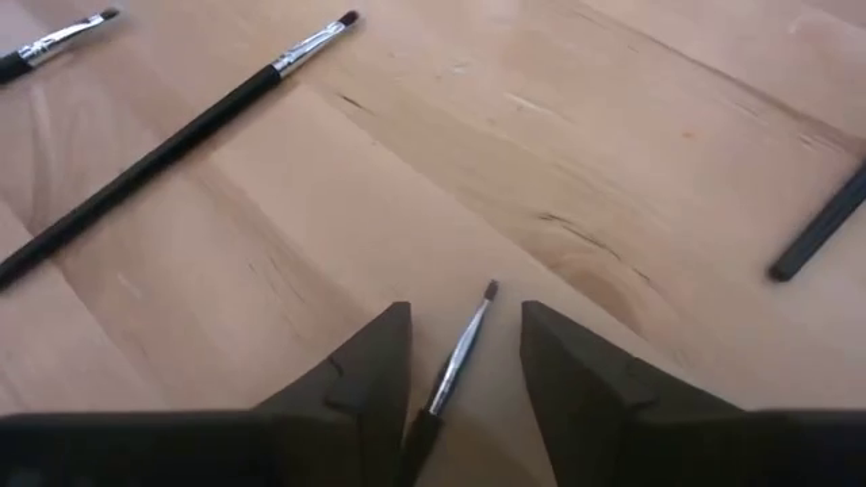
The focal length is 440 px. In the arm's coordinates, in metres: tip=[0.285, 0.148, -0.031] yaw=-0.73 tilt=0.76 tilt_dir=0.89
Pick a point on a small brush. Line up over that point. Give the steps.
Small brush: at (458, 353)
Spot straight below the gripper: (471, 321)
Offset right in the picture ≈ -0.004 m
Offset up in the picture ≈ -0.010 m
Picture right, in the arm's axes = (cos(yaw), sin(yaw)) = (cos(-0.73), sin(-0.73)) = (0.745, -0.667)
Picture up, in the arm's axes = (-sin(yaw), cos(yaw)) = (0.667, 0.745)
Move = offset right × picture right + offset up × picture up = -0.004 × (0.745, -0.667) + (-0.010) × (0.667, 0.745) = (-0.010, -0.005) m
Goal = tip + move = (0.285, 0.148) + (-0.010, -0.005) = (0.275, 0.143) m
Distance to move = √((-0.010)² + (-0.005)²) = 0.011 m
Lined up before moving (within 0.02 m)? 0.011 < 0.02, so yes
